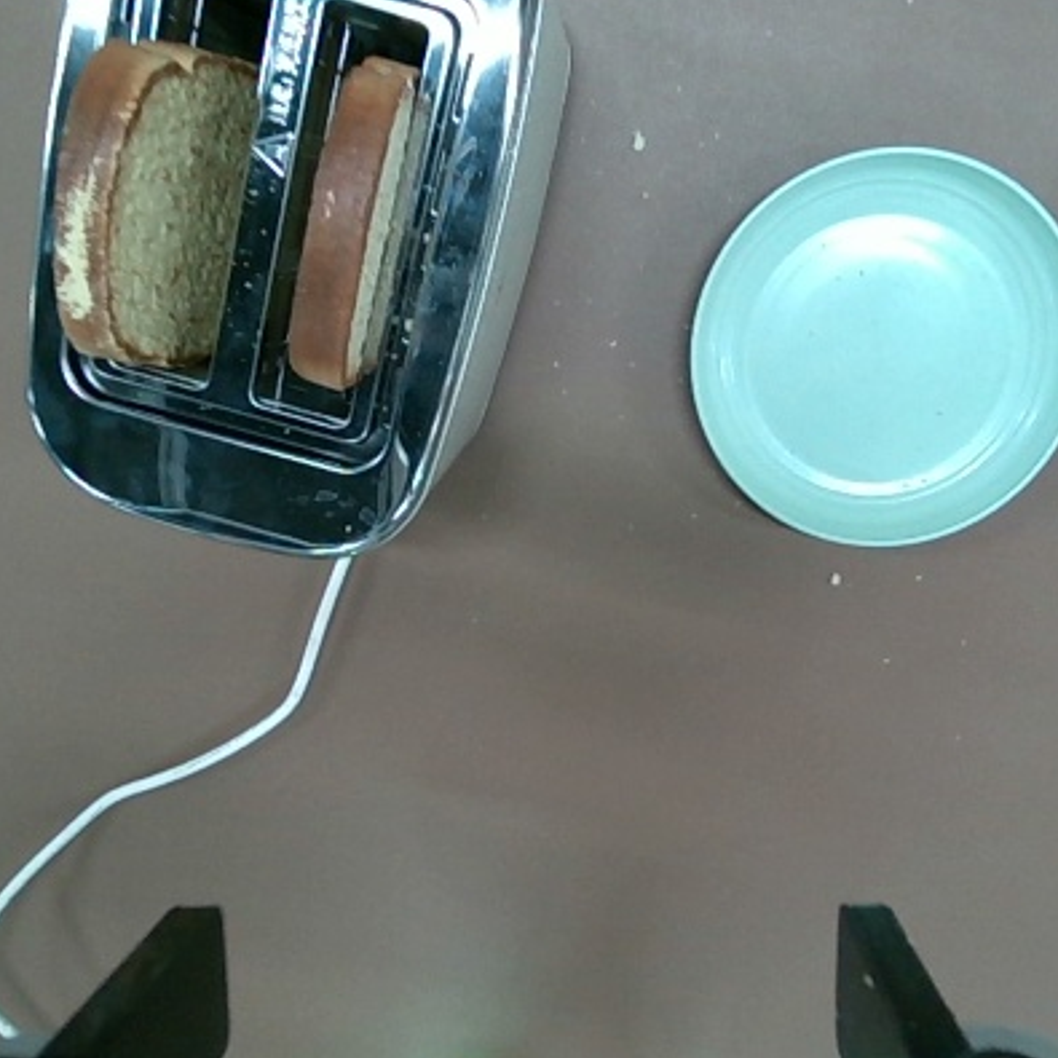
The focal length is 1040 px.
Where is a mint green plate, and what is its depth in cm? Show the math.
Position in the image: (893, 328)
Endpoints: (890, 148), (890, 545)
Size in pixels = 545 - 148 = 397 px
True size ≈ 19.9 cm
Depth = focal length · true size / size in pixels = 1040 · 19.9 / 397 = 52.1 cm
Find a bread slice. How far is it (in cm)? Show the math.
Position in the image: (159, 121)
Endpoints: (118, 360), (173, 44)
Size in pixels = √((173 - 118)² + (360 - 44)²) = 321 px
True size ≈ 10.1 cm
Depth = focal length · true size / size in pixels = 1040 · 10.1 / 321 = 32.7 cm
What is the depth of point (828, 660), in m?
0.59
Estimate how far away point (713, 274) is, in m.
0.51
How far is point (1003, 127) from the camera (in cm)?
50.9
